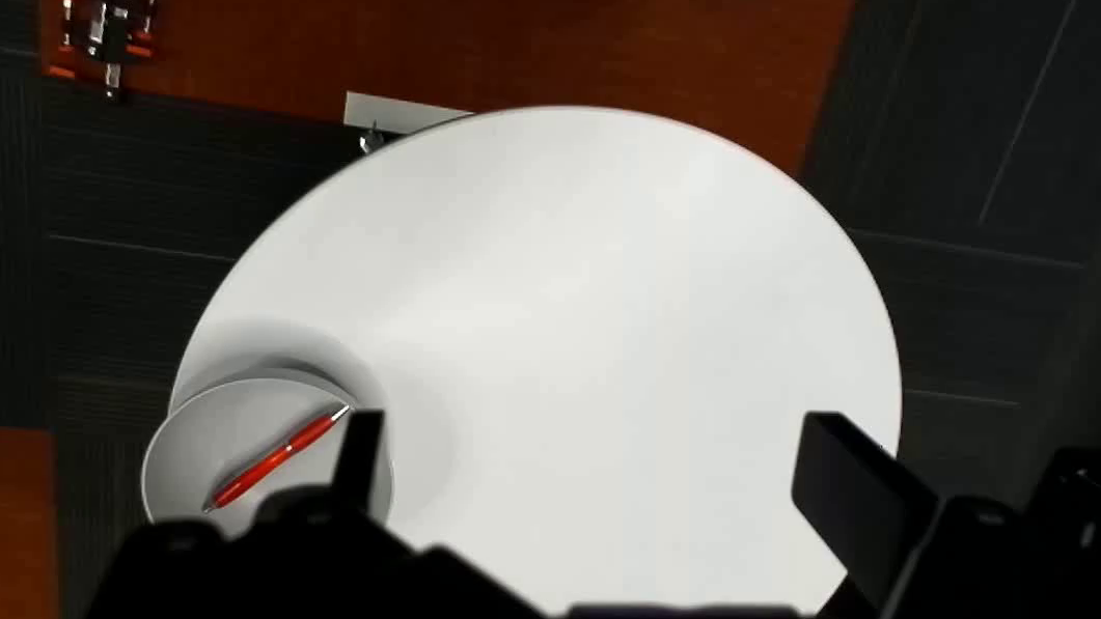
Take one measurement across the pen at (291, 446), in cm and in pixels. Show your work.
Actual size: about 13.6 cm
Edge pixels: (202, 510), (348, 406)
Size in the image = sqrt((348 - 202)^2 + (510 - 406)^2) = 179 px
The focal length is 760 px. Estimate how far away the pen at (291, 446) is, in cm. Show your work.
Distance from the camera = focal length * actual size / size in the image = 760 * 13.6 / 179 = 57.7 cm
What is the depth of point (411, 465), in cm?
61.4
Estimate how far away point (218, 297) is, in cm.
53.3
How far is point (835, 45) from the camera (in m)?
1.221
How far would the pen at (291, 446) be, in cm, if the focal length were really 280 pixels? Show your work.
Distance from the camera = focal length * actual size / size in the image = 280 * 13.6 / 179 = 21.3 cm
